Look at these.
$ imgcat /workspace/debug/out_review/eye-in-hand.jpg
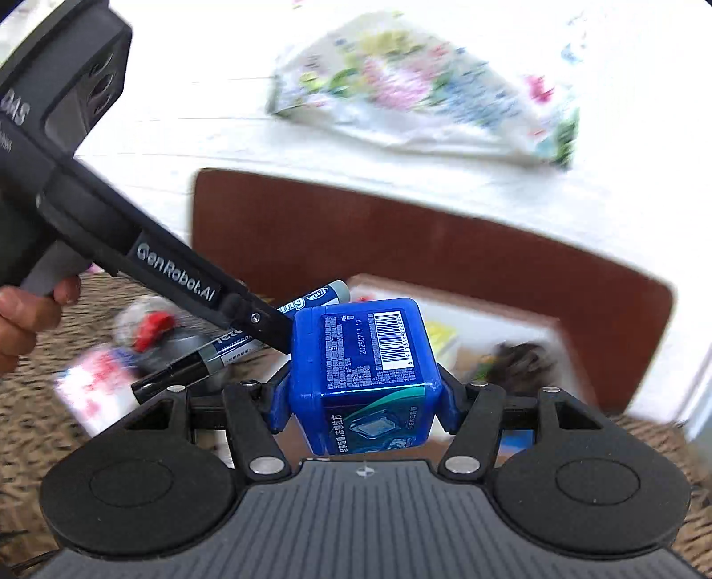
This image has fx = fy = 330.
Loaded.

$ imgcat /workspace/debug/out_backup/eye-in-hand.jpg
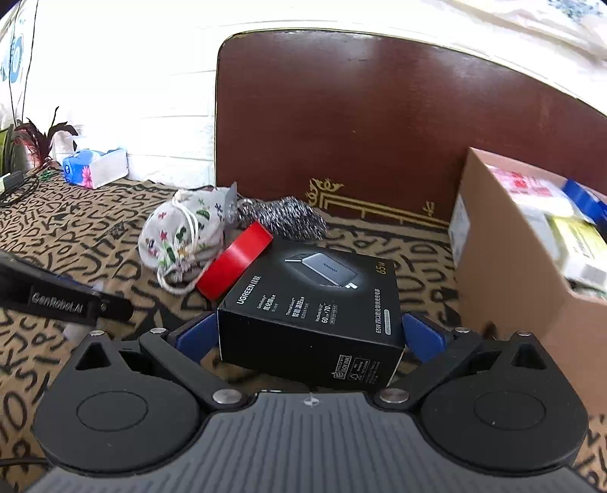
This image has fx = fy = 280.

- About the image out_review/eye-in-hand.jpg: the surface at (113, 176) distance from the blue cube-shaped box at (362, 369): 85.8 centimetres.
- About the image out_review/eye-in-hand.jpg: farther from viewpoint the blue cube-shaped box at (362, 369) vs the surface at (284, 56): The surface at (284, 56).
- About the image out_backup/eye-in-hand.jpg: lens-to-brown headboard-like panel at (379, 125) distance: 32.1 centimetres.
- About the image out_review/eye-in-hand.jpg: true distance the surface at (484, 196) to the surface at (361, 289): 21.4 centimetres.
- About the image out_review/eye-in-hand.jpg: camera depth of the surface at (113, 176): 61.6 centimetres.
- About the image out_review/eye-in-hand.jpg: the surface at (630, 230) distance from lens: 37.5 centimetres.
